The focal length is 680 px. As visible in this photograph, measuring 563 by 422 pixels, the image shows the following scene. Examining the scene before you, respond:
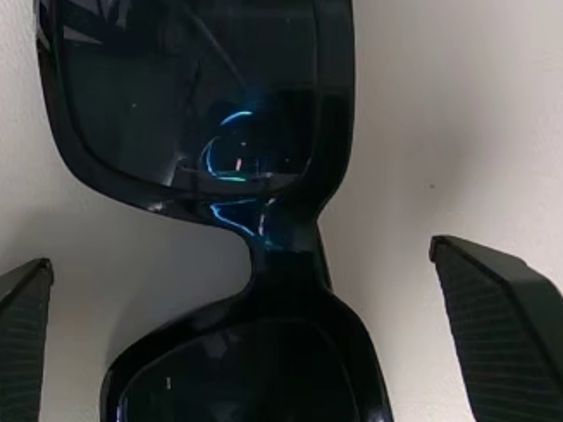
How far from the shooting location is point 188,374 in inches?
4.65

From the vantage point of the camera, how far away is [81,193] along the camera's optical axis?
12.3cm

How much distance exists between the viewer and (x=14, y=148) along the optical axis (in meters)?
0.118

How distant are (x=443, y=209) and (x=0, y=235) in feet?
0.299

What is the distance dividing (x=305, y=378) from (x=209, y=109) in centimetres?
4.9

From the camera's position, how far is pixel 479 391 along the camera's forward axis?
0.112 meters

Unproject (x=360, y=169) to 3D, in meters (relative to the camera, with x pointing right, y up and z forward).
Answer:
(0.016, 0.008, 0.142)

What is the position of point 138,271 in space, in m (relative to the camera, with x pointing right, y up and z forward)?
(-0.027, -0.012, 0.127)

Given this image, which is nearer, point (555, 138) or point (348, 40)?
point (348, 40)

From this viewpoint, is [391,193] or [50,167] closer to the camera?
[50,167]

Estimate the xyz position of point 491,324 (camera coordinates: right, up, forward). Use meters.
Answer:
(0.032, -0.017, 0.107)

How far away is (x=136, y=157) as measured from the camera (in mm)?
115

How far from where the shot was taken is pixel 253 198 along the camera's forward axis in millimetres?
116

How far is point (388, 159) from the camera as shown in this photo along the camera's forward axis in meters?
0.145

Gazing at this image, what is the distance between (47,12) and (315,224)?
59 mm

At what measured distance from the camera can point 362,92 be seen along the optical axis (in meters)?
0.141

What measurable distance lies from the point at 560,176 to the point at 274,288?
0.258 ft

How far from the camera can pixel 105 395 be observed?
120mm

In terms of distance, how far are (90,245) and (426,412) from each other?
8.3 centimetres

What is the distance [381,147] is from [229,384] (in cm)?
5.8
